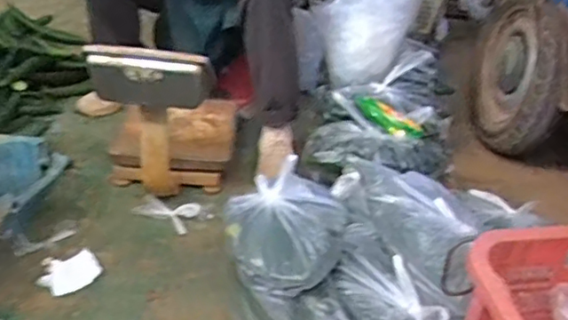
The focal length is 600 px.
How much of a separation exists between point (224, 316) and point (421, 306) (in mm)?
355

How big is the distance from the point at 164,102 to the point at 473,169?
0.86 meters

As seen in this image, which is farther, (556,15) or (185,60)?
(556,15)

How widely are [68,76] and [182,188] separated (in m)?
0.53

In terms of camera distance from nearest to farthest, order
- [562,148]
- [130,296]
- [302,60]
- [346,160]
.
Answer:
[130,296], [346,160], [562,148], [302,60]

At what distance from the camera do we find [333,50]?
1.46 metres

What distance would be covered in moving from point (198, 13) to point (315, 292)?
2.588 feet

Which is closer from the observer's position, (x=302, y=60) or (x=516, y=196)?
(x=516, y=196)

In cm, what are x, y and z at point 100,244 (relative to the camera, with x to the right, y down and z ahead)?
(-36.4, 16.7, 118.4)

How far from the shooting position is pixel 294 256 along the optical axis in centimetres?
98.9

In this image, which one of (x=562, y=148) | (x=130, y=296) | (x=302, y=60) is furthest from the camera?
(x=302, y=60)

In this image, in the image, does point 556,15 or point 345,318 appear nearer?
point 345,318

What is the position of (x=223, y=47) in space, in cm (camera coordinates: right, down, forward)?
(-15.4, -28.4, 152.4)

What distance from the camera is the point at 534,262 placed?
801mm

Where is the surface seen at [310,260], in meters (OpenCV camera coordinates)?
(0.043, 0.166, 0.985)

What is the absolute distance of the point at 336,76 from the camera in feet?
4.91

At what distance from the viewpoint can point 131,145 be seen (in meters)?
1.25

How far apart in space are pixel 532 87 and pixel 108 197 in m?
1.02

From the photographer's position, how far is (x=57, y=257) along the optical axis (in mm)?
1138

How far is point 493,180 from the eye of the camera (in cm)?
158.4

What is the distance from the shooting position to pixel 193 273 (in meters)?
1.16

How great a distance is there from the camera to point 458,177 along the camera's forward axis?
5.278 feet

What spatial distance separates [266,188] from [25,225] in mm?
516
